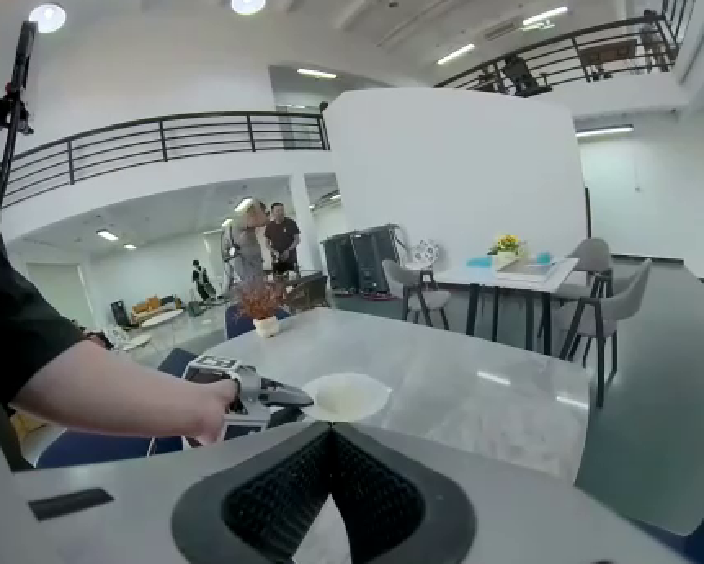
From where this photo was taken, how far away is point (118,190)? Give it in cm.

266.6 cm

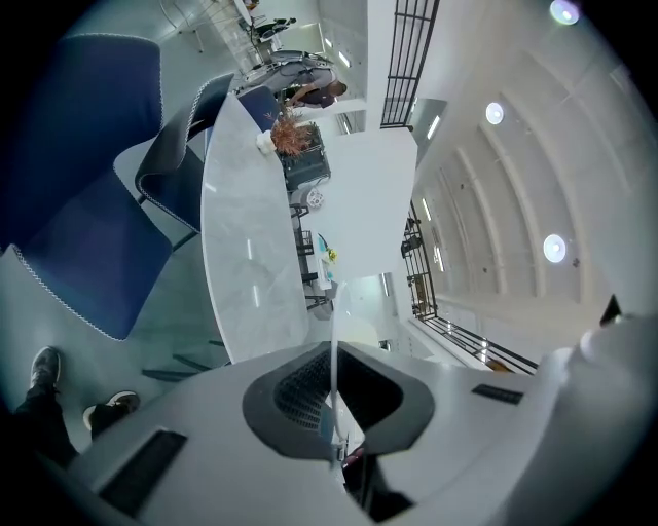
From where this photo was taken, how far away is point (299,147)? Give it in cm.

64.3 cm

